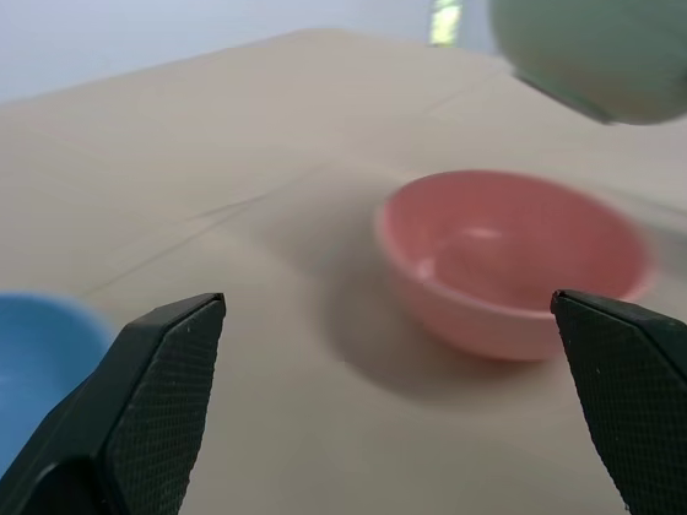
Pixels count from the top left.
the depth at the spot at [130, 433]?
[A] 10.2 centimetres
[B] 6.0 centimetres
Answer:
B
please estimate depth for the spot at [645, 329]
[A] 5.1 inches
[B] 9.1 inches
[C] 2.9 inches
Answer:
C
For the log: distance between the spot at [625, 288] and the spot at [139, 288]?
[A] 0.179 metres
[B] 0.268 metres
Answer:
B
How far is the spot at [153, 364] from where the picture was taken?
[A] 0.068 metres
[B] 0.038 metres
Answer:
A
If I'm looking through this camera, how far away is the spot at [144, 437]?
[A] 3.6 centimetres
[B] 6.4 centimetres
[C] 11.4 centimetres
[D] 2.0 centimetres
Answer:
B
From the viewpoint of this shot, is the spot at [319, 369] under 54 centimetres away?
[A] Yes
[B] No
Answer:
A
